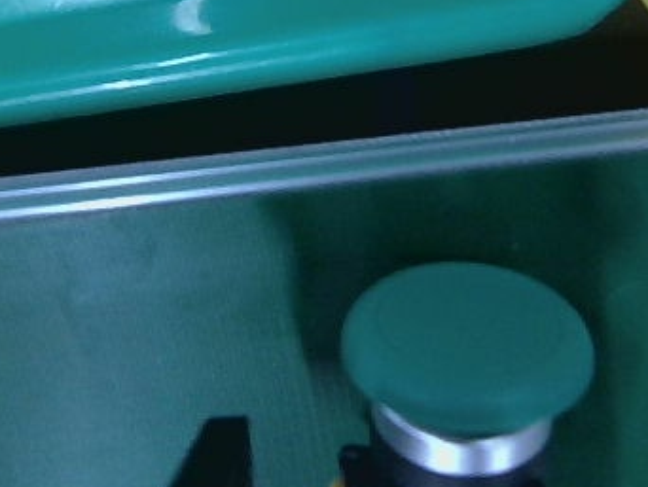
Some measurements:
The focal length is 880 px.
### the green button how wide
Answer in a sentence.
To fit around the green button, the fingers should spread 1.1 inches.

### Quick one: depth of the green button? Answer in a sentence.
Judging by eye, the green button is 5.9 inches from the camera.

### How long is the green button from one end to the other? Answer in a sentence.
Taking its longest dimension, the green button measures about 1.7 inches.

